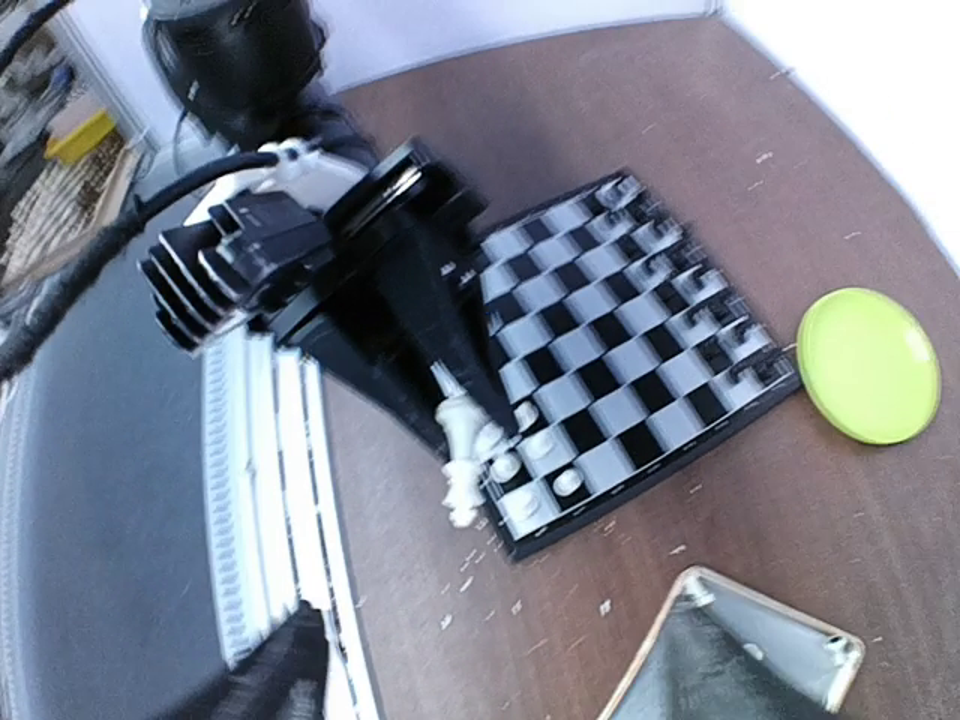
Prompt: Tell me the sideways distance I'd have to cover to line up with the board near (641, 359).
[a] 5 in to the left [b] 5 in to the right
Response: b

Prompt: How far does the hand have to reach forward to get level with the board near (641, 359)?
[a] 12 in [b] 7 in
Response: a

Prompt: whats the distance to the green plate near (864, 351) from the gripper fingers
[a] 30 in [b] 10 in [c] 18 in [d] 6 in
Response: c

